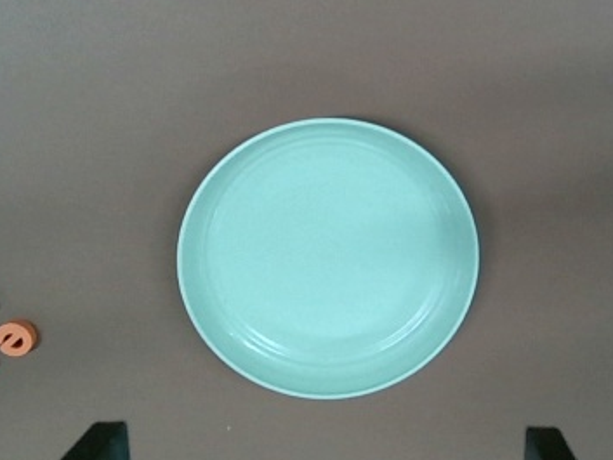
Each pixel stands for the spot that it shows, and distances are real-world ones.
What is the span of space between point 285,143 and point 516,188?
0.16m

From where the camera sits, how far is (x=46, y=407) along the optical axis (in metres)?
0.52

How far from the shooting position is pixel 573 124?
0.43 m

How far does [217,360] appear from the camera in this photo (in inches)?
19.75

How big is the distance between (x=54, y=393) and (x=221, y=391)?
0.12 m

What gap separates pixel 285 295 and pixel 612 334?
0.801 feet

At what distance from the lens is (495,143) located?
44.1 centimetres

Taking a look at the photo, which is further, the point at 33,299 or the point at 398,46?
the point at 33,299

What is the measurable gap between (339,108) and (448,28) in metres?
0.09

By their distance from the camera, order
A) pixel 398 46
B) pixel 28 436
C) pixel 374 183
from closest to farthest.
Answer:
pixel 398 46
pixel 374 183
pixel 28 436

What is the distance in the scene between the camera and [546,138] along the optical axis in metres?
0.44

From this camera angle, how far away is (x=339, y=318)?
484mm

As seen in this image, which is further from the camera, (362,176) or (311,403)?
(311,403)

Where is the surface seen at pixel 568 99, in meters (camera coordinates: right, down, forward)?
(0.175, -0.087, 0.430)

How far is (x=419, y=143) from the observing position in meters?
0.44

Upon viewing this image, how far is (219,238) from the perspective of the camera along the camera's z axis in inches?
18.24

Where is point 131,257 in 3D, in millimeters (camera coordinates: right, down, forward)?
(-119, 18, 478)

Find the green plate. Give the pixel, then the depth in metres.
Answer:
(329, 257), 0.469 metres
